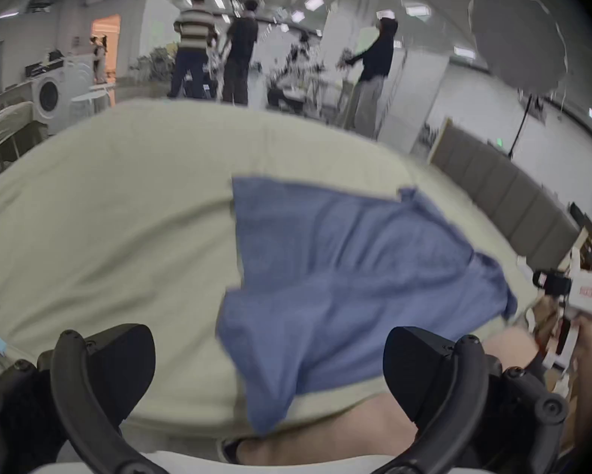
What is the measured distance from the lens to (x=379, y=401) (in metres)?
0.17

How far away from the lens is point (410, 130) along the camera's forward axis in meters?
2.64

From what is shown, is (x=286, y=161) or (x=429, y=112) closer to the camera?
(x=286, y=161)

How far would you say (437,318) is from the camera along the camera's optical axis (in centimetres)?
25.9

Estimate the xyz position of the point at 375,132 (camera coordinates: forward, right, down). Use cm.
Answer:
(345.5, 150.6, -187.4)

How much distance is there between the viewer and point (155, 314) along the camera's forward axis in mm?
165

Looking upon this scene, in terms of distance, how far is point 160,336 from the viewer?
0.500ft

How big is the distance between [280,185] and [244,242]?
15.5 centimetres

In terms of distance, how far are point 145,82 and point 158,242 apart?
7137 mm

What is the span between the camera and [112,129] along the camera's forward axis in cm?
42.9

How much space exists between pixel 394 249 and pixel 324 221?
135mm

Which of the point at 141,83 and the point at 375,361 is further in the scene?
the point at 141,83

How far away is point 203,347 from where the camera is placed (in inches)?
6.37

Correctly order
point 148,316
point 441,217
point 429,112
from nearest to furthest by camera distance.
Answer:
1. point 148,316
2. point 441,217
3. point 429,112

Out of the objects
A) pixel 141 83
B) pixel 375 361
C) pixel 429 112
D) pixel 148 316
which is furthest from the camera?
pixel 141 83

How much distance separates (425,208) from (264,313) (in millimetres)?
538

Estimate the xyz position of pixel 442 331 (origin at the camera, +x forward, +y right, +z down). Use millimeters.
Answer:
(239, 209, 134)

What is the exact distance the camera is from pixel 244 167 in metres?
0.42

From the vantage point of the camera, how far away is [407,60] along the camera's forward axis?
2393 millimetres

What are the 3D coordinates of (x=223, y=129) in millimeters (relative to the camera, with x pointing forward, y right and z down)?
(584, -220, -338)

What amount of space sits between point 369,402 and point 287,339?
0.358ft

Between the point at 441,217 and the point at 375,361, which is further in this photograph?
the point at 441,217

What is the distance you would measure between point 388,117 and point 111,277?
4029mm
